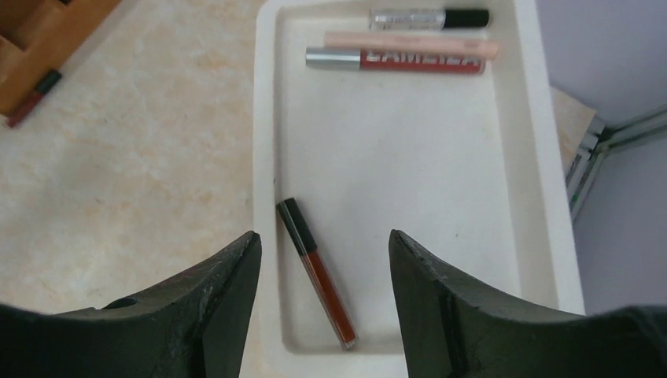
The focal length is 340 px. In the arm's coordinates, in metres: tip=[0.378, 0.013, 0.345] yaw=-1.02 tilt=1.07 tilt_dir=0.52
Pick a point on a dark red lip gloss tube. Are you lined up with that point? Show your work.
Dark red lip gloss tube: pixel (288, 209)
Where the gripper would land if lowered vertically: (319, 246)
Offset right in the image ≈ -0.022 m
Offset up in the image ≈ 0.024 m
Image right, in the arm's axes = (cos(yaw), sin(yaw)) = (cos(-1.02), sin(-1.02)) = (0.523, -0.852)
Image up, in the arm's axes = (-sin(yaw), cos(yaw)) = (0.852, 0.523)
Move = offset right × image right + offset up × image up = -0.022 × (0.523, -0.852) + 0.024 × (0.852, 0.523) = (0.009, 0.031) m
Goal = tip + move = (0.378, 0.013) + (0.009, 0.031) = (0.387, 0.044) m
Length of the move = √(0.009² + 0.031²) = 0.032 m
Lined up (within 0.02 m)? 0.032 ≥ 0.02, so no
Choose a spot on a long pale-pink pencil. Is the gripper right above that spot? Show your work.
Long pale-pink pencil: pixel (381, 41)
Where the gripper would land if lowered vertically: (319, 246)
Offset right in the image ≈ 0.044 m
Offset up in the image ≈ 0.149 m
Image right, in the arm's axes = (cos(yaw), sin(yaw)) = (cos(-1.02), sin(-1.02)) = (0.523, -0.852)
Image up, in the arm's axes = (-sin(yaw), cos(yaw)) = (0.852, 0.523)
Move = offset right × image right + offset up × image up = 0.044 × (0.523, -0.852) + 0.149 × (0.852, 0.523) = (0.150, 0.040) m
Goal = tip + move = (0.378, 0.013) + (0.150, 0.040) = (0.528, 0.053) m
Length of the move = √(0.150² + 0.040²) = 0.155 m
Lined up (within 0.02 m)? 0.155 ≥ 0.02, so no
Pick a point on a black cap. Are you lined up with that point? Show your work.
Black cap: pixel (469, 17)
Where the gripper would land if lowered vertically: (319, 246)
Offset right in the image ≈ 0.111 m
Offset up in the image ≈ 0.170 m
Image right, in the arm's axes = (cos(yaw), sin(yaw)) = (cos(-1.02), sin(-1.02)) = (0.523, -0.852)
Image up, in the arm's axes = (-sin(yaw), cos(yaw)) = (0.852, 0.523)
Move = offset right × image right + offset up × image up = 0.111 × (0.523, -0.852) + 0.170 × (0.852, 0.523) = (0.203, -0.006) m
Goal = tip + move = (0.378, 0.013) + (0.203, -0.006) = (0.581, 0.007) m
Length of the move = √(0.203² + (-0.006)²) = 0.203 m
Lined up (within 0.02 m)? 0.203 ≥ 0.02, so no
